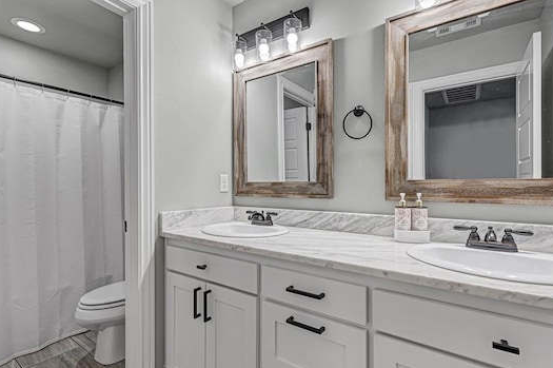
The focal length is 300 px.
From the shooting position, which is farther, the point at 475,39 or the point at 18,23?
the point at 18,23

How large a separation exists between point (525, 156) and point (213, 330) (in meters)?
1.50

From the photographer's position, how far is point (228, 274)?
1.32 metres

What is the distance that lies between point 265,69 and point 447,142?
1.17 m

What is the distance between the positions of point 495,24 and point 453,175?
2.08ft

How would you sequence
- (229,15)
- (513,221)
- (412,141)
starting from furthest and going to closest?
(229,15), (412,141), (513,221)

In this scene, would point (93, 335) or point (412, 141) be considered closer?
point (412, 141)

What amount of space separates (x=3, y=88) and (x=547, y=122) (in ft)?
9.80

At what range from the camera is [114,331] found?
6.35ft

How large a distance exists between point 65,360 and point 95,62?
253 cm

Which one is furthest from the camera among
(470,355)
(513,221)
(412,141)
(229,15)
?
(229,15)

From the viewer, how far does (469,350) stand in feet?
2.55

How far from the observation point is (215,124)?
1982 millimetres

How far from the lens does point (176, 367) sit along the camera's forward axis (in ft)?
5.05

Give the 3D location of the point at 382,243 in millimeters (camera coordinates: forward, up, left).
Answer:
(1304, -260, -467)

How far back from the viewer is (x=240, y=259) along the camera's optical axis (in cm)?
128

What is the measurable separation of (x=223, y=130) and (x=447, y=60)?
133 cm

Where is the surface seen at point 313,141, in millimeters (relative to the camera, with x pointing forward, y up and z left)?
(1757, 244, -217)

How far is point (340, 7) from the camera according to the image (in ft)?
5.45

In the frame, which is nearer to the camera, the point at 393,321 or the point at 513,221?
the point at 393,321

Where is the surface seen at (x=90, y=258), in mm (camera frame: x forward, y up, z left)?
(2459, -611, 1515)

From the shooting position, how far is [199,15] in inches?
74.3

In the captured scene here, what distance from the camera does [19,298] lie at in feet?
6.69
